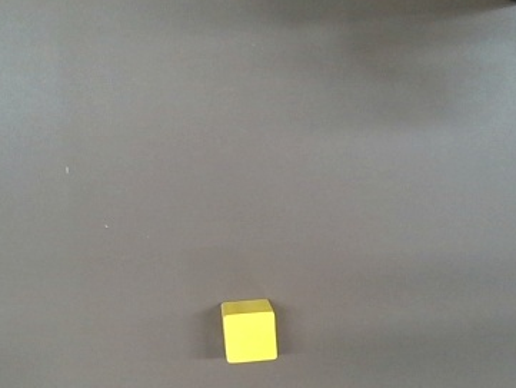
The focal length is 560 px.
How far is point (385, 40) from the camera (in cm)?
53.3
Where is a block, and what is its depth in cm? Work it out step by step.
Pixel: (247, 331)
Endpoints: (247, 299), (252, 362)
Apparent span = sqrt((252 - 247)**2 + (362 - 299)**2) = 63 px
Actual span ~ 6.4 cm
Depth = focal length * actual span / apparent span = 560 * 6.4 / 63 = 56.9 cm
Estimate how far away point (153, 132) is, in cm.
54.5
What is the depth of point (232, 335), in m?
0.537
